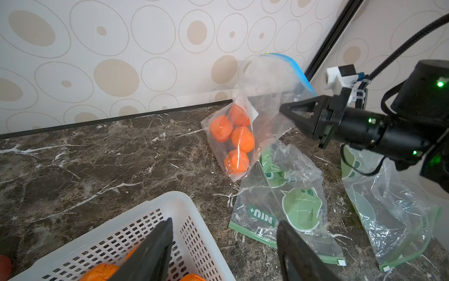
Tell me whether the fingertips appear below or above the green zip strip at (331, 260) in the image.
Above.
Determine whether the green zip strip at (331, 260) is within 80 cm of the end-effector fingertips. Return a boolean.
True
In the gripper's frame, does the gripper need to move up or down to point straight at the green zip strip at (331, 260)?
Down.
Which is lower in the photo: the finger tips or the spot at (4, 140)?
The finger tips.
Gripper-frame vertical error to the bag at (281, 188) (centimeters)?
Down: 22.7 cm.
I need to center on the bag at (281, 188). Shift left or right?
Right.
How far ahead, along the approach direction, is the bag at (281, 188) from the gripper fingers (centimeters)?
27.4 cm.
